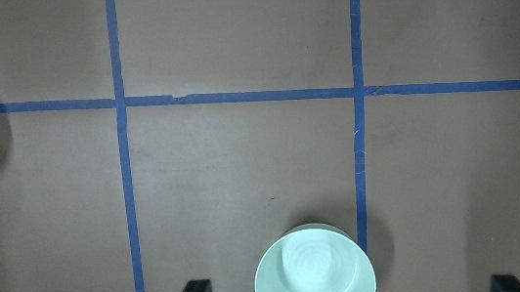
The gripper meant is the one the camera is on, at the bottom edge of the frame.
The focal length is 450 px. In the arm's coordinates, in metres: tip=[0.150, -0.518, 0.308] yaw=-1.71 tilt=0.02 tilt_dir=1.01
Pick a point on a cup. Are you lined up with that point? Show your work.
Cup: at (316, 277)
Going straight down, the gripper lands at: (335, 153)
Error right in the picture: about -0.023 m
Error up in the picture: about -0.137 m
Picture right, in the arm's axes = (cos(yaw), sin(yaw)) = (cos(-1.71), sin(-1.71)) = (-0.139, -0.990)
Picture up, in the arm's axes = (-sin(yaw), cos(yaw)) = (0.990, -0.139)
Move = error right * picture right + error up * picture up = -0.023 * (-0.139, -0.990) + (-0.137) * (0.990, -0.139) = (-0.132, 0.042) m
Goal = tip + move = (0.150, -0.518) + (-0.132, 0.042) = (0.018, -0.476) m
Length of the move = sqrt((-0.132)^2 + 0.042^2) = 0.139 m
Lined up (within 0.02 m)? 0.139 >= 0.02, so no
